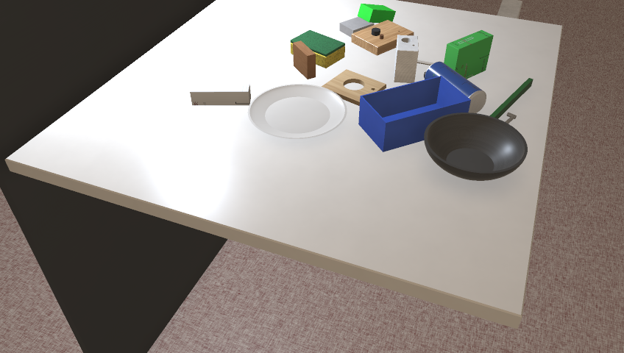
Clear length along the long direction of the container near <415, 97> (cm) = 17
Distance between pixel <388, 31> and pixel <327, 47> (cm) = 18
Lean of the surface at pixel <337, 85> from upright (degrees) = 90
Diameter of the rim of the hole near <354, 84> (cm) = 4
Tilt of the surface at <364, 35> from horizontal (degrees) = 1
